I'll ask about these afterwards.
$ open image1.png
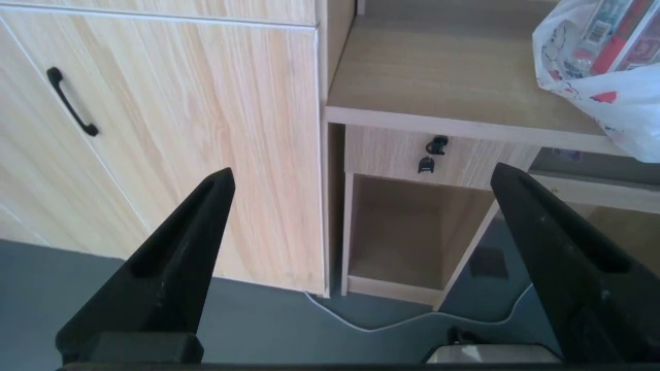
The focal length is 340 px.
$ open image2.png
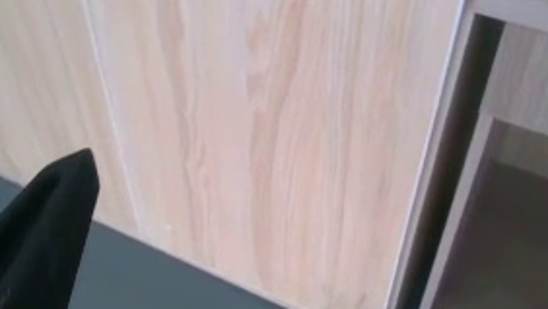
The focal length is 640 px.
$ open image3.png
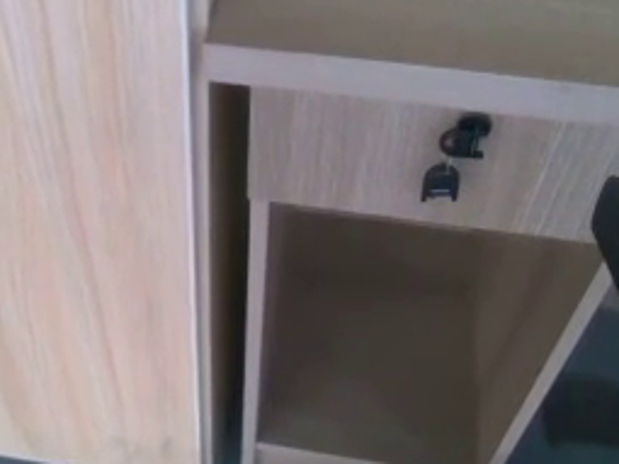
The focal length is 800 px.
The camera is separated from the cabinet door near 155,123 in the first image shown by 0.550 m.
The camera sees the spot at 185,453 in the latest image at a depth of 0.873 m.
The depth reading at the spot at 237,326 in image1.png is 0.969 m.
